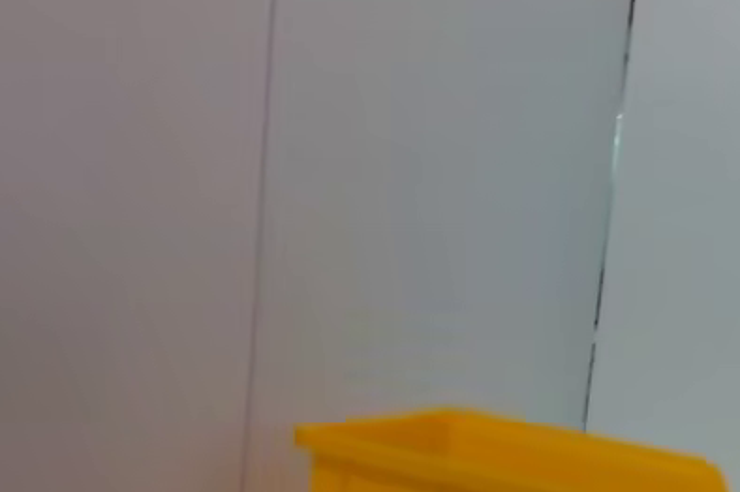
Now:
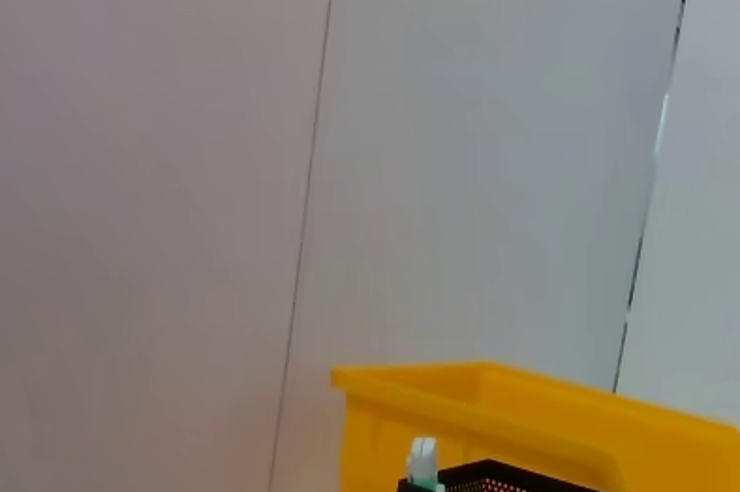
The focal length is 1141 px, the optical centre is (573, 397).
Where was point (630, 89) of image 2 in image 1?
[583, 122]
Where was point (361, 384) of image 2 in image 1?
[327, 441]
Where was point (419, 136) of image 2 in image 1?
[373, 182]
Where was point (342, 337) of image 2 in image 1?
[305, 391]
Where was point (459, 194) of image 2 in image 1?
[417, 238]
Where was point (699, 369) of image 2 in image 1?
[669, 399]
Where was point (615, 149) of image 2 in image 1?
[572, 183]
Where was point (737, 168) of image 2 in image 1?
[695, 195]
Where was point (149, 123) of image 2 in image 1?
[92, 187]
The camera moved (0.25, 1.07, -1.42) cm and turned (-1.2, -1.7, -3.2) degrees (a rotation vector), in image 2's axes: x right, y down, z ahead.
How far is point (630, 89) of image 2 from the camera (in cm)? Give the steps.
Same point in image 1: (583, 122)
Lens distortion: small
With the camera's turn undone = (583, 122) rotated by (1.2, 1.7, 3.2) degrees = (633, 98)
Parallax in y = 98 − 89 = 9 px, too small to triangulate
Depth ≈ 92.5 cm
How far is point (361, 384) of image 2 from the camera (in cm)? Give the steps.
Same point in image 1: (327, 441)
Lens distortion: small
With the camera's turn undone = (327, 441) rotated by (1.2, 1.7, 3.2) degrees = (361, 404)
Parallax in y = 404 − 384 = 20 px
Pixels from centre = 404 − 397 = 7 px
Depth = (focal length × move down − pixels from centre × move ahead) / parallax = (1141 × 1.07 − 7 × (-1.42)) / 20 = (1220.87 − (-9.94)) / 20 = 1230.81 / 20 = 61.5 cm
